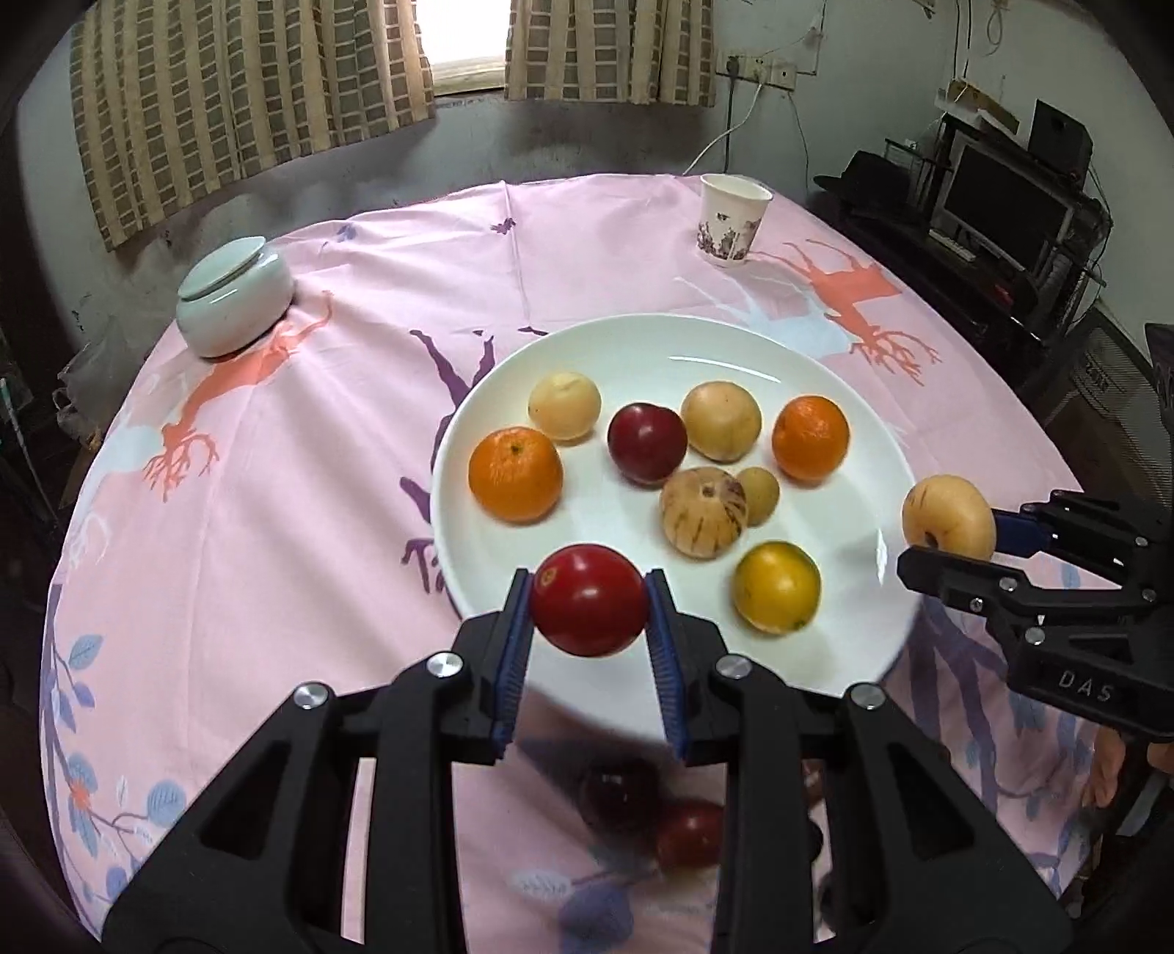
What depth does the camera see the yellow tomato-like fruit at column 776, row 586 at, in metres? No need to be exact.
0.16 metres
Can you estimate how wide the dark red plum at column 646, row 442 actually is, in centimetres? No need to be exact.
4 centimetres
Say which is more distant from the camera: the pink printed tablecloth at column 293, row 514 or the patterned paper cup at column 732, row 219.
The patterned paper cup
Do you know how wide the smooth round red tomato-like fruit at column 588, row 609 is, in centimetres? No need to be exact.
3 centimetres
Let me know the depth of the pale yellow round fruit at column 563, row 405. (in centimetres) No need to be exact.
23 centimetres
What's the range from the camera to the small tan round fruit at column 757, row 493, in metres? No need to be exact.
0.21 metres
